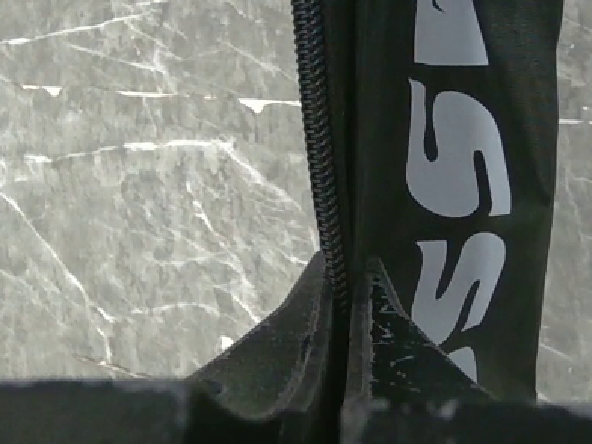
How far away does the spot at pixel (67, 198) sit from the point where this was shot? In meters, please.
0.566
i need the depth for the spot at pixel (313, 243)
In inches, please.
18.0
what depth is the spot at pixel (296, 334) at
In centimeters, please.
9.7
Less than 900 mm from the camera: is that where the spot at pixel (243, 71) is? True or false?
True.
